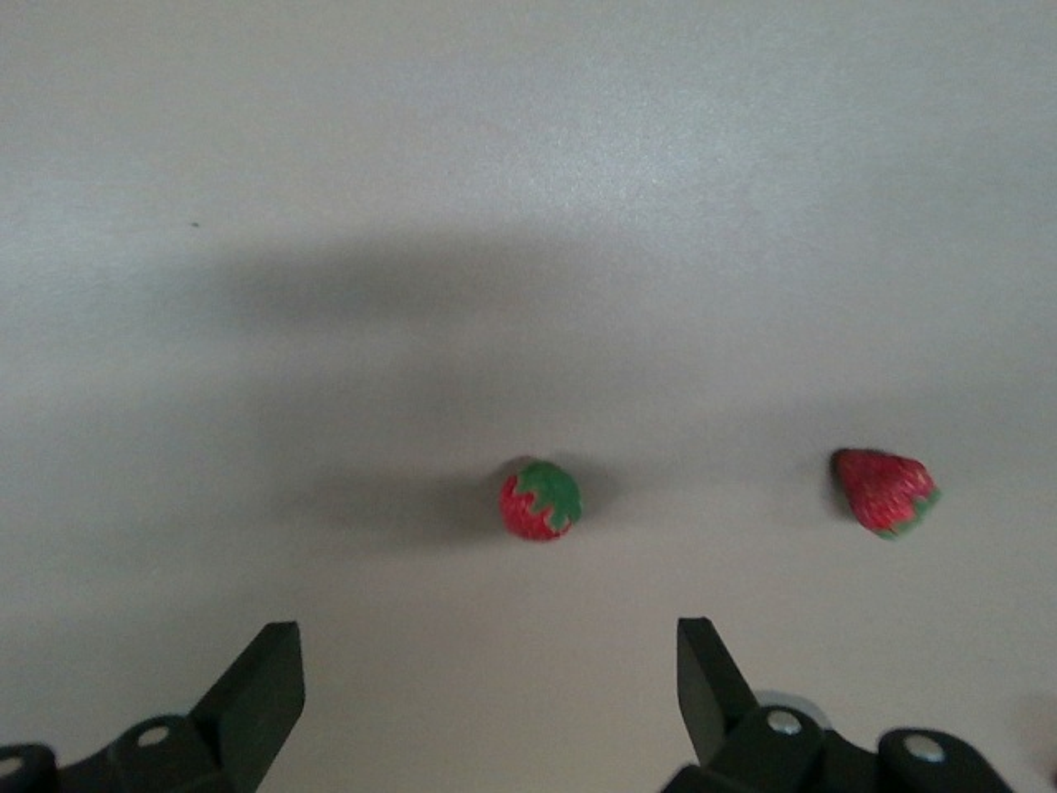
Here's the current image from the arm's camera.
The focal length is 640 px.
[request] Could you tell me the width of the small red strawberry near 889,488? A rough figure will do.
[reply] 3 cm
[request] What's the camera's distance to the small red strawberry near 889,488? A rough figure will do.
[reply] 24 cm
